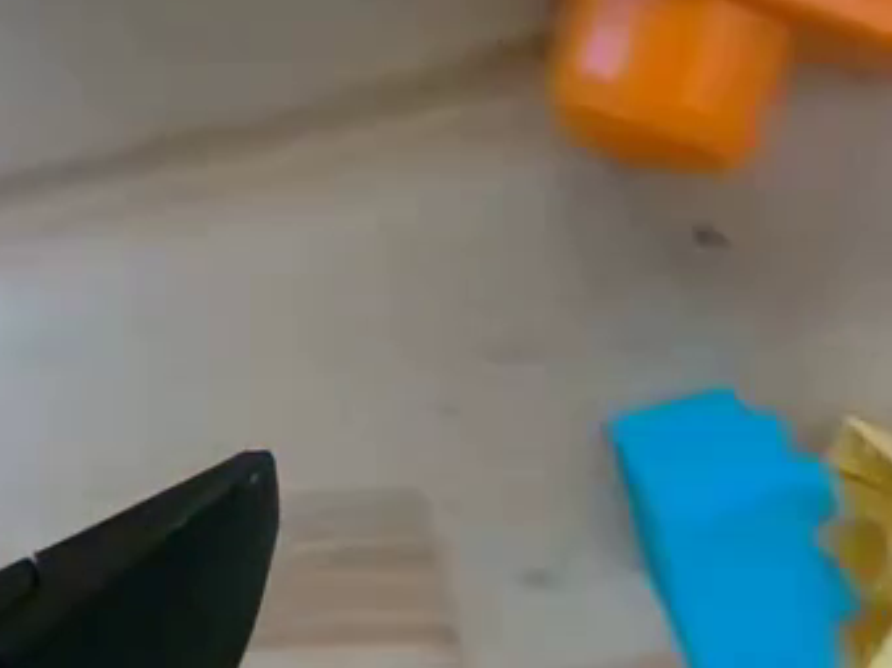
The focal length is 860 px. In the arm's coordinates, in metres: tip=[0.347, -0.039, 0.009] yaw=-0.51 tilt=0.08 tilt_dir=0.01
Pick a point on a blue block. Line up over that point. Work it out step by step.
Blue block: at (730, 543)
Spot straight below the gripper: (564, 409)
Offset right in the picture ≈ 0.017 m
Offset up in the picture ≈ -0.005 m
Picture right, in the arm's axes = (cos(yaw), sin(yaw)) = (cos(-0.51), sin(-0.51)) = (0.873, -0.488)
Picture up, in the arm's axes = (-sin(yaw), cos(yaw)) = (0.488, 0.873)
Move = offset right × picture right + offset up × picture up = 0.017 × (0.873, -0.488) + (-0.005) × (0.488, 0.873) = (0.012, -0.013) m
New position = tip + move = (0.347, -0.039) + (0.012, -0.013) = (0.359, -0.052) m
Distance to move = √(0.012² + (-0.013)²) = 0.018 m
Lined up already (within 0.02 m)? 0.018 < 0.02, so yes
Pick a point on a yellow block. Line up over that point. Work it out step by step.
Yellow block: at (890, 616)
Spot straight below the gripper: (564, 409)
Offset right in the picture ≈ 0.039 m
Offset up in the picture ≈ -0.018 m
Picture right, in the arm's axes = (cos(yaw), sin(yaw)) = (cos(-0.51), sin(-0.51)) = (0.873, -0.488)
Picture up, in the arm's axes = (-sin(yaw), cos(yaw)) = (0.488, 0.873)
Move = offset right × picture right + offset up × picture up = 0.039 × (0.873, -0.488) + (-0.018) × (0.488, 0.873) = (0.025, -0.035) m
New position = tip + move = (0.347, -0.039) + (0.025, -0.035) = (0.372, -0.074) m
Distance to move = √(0.025² + (-0.035)²) = 0.043 m
Lined up already (within 0.02 m)? 0.043 ≥ 0.02, so no
